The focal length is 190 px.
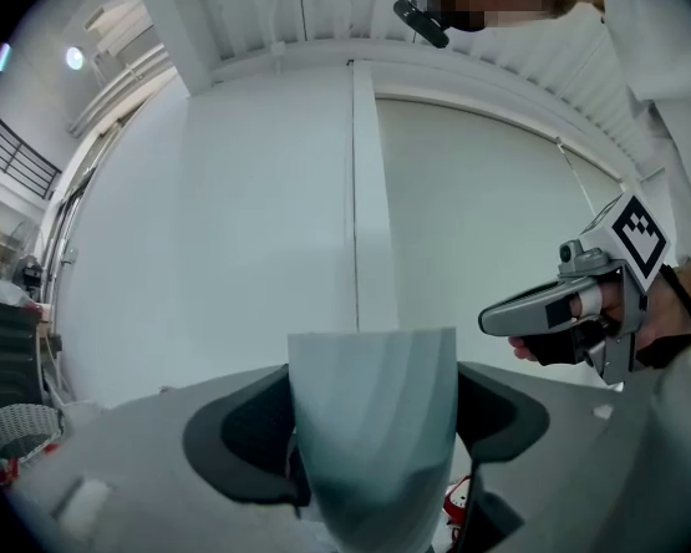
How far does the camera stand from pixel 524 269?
624mm

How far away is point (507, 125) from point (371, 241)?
152.7cm

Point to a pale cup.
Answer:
[371, 396]

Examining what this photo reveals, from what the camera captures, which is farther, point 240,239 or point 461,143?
point 461,143

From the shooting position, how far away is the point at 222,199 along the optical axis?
0.558 metres

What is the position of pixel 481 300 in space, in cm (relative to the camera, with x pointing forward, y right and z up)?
(61.4, 52.1, -9.6)

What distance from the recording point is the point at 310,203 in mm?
530

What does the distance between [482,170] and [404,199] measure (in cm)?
51.7

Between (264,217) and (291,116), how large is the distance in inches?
20.00

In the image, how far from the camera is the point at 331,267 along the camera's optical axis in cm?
48.0

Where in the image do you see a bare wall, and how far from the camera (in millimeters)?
[242,247], 512 millimeters

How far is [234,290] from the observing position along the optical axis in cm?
48.4

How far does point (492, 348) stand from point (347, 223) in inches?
27.44

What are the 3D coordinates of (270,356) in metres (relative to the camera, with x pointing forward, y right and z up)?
(0.438, -0.188, -0.198)

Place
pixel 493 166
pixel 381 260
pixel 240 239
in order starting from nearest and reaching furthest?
pixel 381 260
pixel 240 239
pixel 493 166

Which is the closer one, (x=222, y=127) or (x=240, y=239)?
(x=240, y=239)

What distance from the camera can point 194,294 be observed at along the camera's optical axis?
48.8 cm

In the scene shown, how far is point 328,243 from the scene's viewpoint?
497 millimetres

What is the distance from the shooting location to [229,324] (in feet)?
1.518
